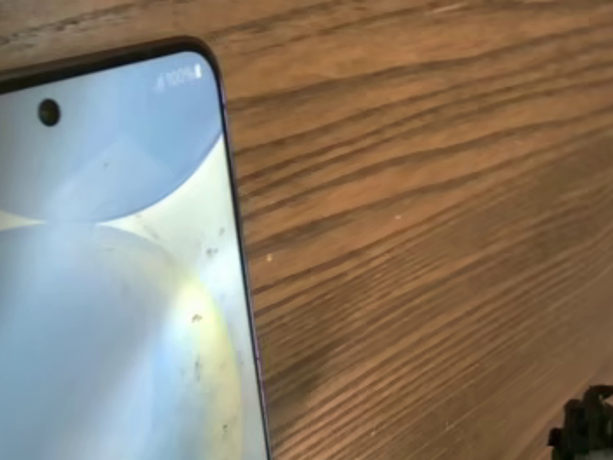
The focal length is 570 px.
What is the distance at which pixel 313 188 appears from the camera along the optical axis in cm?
12.7

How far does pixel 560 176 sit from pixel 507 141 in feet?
0.118

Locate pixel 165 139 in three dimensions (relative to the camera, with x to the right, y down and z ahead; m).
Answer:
(-0.024, -0.015, 0.095)

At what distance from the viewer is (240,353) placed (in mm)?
119

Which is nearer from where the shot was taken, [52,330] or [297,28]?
[52,330]

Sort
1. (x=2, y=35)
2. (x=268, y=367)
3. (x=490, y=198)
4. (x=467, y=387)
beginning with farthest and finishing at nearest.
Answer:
(x=467, y=387) → (x=490, y=198) → (x=268, y=367) → (x=2, y=35)

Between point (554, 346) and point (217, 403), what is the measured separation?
15.9 cm

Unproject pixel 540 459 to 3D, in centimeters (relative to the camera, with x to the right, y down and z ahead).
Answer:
(10.0, 9.8, 25.0)

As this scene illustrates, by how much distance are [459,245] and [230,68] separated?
0.304ft

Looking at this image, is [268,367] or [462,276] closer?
[268,367]

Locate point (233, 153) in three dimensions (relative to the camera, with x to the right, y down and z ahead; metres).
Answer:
(-0.015, -0.015, 0.111)

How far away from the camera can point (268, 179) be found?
0.118 m

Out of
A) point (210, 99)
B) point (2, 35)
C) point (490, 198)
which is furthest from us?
point (490, 198)

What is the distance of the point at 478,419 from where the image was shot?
204 mm

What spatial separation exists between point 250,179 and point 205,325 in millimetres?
31

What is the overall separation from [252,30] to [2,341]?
70 millimetres

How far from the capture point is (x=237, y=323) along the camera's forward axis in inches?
4.58

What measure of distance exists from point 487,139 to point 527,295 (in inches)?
2.64

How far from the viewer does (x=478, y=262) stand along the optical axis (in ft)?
0.583

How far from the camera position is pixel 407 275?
6.17 inches

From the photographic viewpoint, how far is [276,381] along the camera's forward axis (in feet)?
0.444

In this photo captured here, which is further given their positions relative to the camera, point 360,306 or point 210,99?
point 360,306

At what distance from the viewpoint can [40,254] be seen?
0.082m
